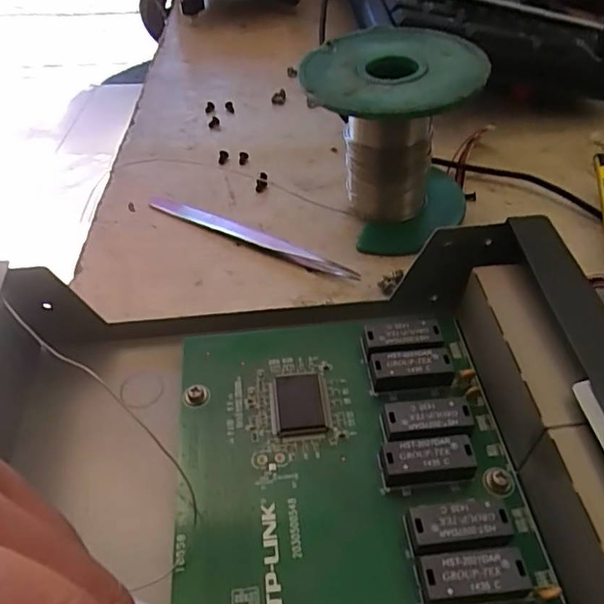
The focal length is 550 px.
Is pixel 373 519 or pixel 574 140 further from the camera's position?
pixel 574 140

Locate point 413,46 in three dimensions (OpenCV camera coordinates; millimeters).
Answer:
(43, -99, 212)

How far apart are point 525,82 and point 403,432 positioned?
0.729ft

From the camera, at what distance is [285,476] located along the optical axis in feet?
0.509

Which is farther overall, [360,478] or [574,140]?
[574,140]

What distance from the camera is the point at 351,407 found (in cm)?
17.1

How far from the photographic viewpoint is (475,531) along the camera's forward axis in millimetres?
137

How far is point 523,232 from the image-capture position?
0.175m

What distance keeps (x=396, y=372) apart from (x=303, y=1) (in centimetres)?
32.8

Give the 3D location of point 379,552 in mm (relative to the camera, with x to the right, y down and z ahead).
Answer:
(20, 65, 142)

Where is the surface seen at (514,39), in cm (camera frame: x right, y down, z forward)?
(10.9, -13.4, 27.9)

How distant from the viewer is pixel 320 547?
14.2cm

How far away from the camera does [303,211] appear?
0.248 meters

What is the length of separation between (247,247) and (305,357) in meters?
0.067

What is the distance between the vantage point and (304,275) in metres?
0.221

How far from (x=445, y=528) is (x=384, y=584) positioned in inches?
0.82

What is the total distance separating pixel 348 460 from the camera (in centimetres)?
15.9

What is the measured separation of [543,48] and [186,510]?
27.4 centimetres

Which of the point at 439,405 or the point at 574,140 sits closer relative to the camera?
the point at 439,405

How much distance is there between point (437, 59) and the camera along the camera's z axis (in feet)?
0.659

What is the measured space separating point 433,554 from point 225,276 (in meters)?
0.130

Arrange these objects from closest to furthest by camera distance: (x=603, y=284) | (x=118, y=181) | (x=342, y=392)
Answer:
(x=342, y=392)
(x=603, y=284)
(x=118, y=181)

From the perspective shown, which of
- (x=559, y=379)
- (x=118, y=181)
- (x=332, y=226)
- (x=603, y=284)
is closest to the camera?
(x=559, y=379)
